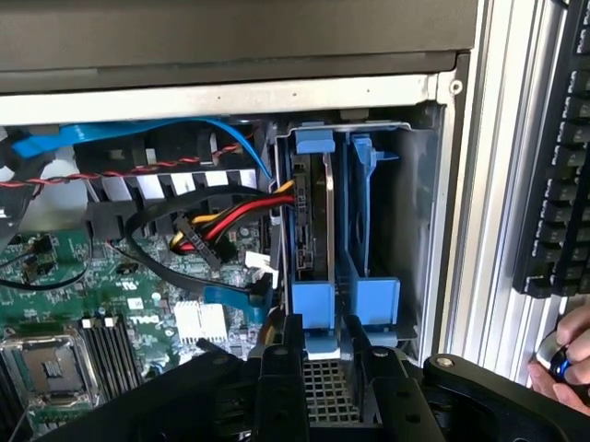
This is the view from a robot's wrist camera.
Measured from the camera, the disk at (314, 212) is 0.171 m away.
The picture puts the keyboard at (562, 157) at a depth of 0.291 m.
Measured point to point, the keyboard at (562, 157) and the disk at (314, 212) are 0.245 m apart.
